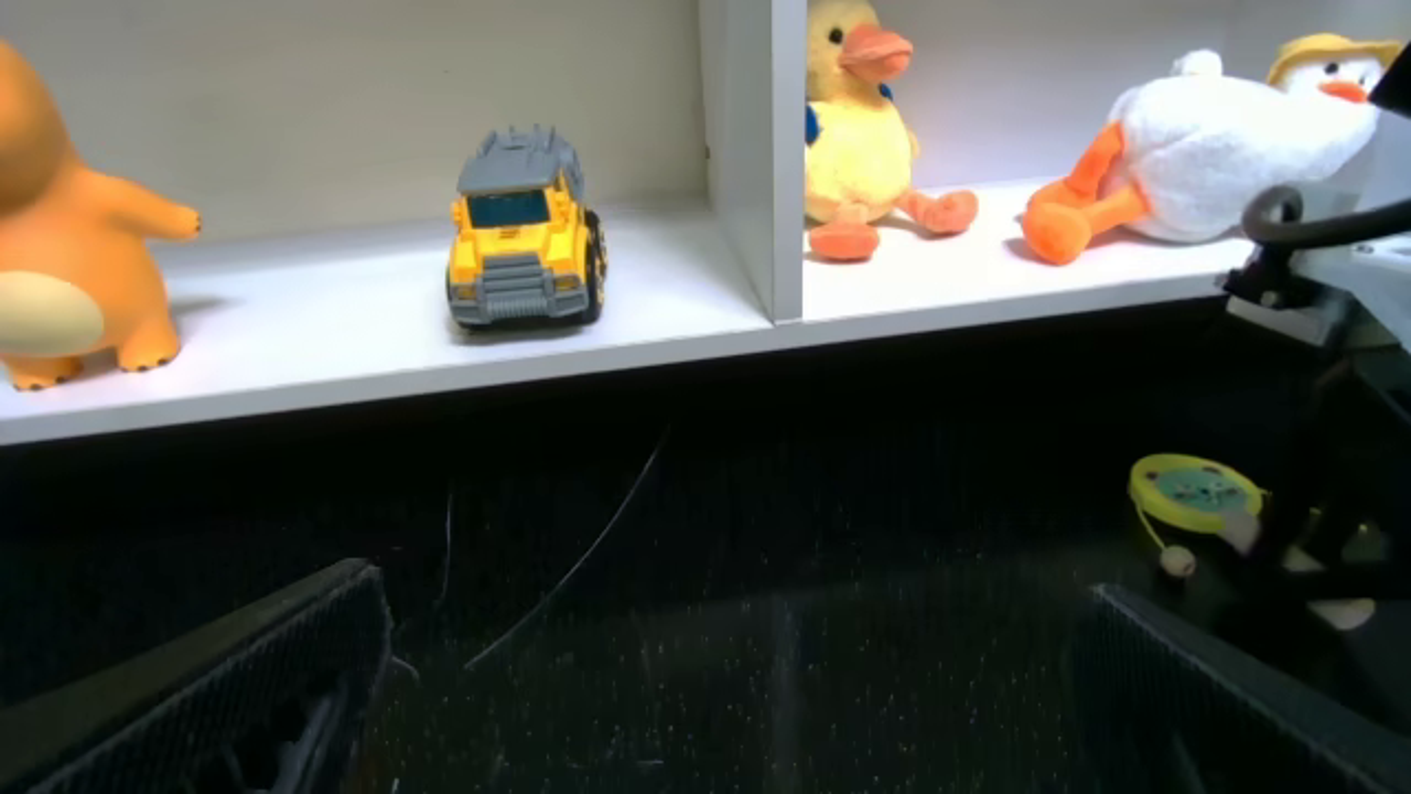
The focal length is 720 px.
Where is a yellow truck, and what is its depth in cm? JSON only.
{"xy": [525, 272], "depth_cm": 29.1}
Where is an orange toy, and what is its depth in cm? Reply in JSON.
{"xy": [80, 279], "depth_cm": 27.3}
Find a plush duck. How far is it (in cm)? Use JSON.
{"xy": [860, 155], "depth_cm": 35.1}
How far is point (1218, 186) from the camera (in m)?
0.317
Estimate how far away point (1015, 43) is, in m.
0.394
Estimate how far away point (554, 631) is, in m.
0.290
